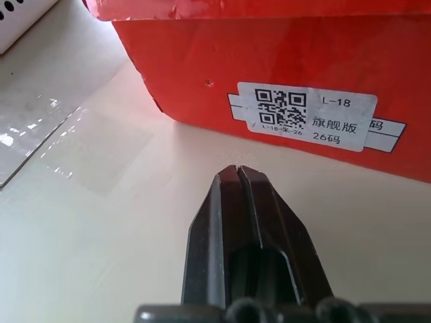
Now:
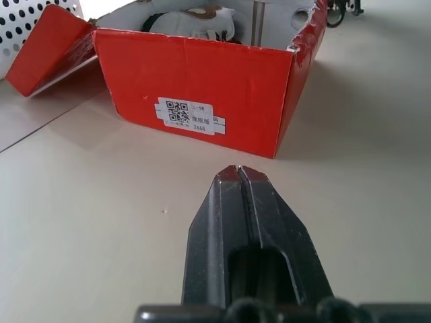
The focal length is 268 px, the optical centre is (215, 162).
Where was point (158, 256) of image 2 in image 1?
out of view
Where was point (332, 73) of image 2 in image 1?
out of view
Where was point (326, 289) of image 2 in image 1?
on the gripper
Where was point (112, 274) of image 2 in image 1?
out of view
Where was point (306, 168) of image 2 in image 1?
out of view
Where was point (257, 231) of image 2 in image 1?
on the gripper
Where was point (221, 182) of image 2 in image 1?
on the gripper
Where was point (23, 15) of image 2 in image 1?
out of view
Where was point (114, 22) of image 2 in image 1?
out of view
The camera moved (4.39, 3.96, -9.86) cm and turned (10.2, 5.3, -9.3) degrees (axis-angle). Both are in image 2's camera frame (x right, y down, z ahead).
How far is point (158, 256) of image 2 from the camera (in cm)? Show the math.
Same point in image 1: out of view, so can't triangulate
Depth ≈ 14.7 cm
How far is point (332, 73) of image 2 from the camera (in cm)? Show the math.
Same point in image 1: out of view, so can't triangulate
Depth ≈ 29.6 cm
